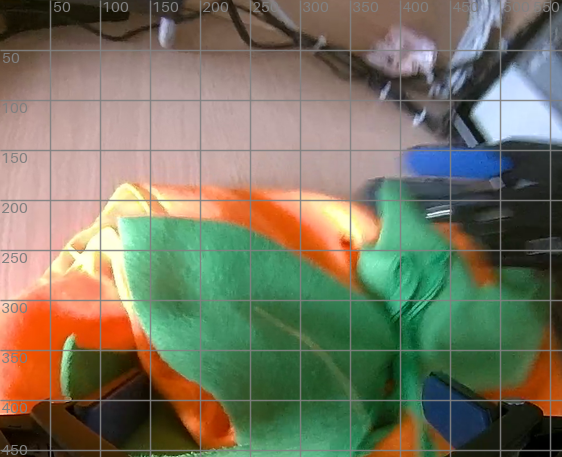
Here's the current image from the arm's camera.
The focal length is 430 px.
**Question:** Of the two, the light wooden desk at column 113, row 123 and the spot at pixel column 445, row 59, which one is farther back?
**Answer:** the spot at pixel column 445, row 59

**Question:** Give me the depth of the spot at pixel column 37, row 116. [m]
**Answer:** ~0.217 metres

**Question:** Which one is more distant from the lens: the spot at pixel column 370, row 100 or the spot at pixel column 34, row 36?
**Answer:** the spot at pixel column 370, row 100

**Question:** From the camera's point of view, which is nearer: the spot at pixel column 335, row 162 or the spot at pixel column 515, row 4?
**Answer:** the spot at pixel column 335, row 162

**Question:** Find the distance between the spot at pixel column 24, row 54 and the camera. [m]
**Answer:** ~0.242 metres

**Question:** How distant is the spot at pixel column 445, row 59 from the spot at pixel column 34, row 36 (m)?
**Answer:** ~0.450 metres

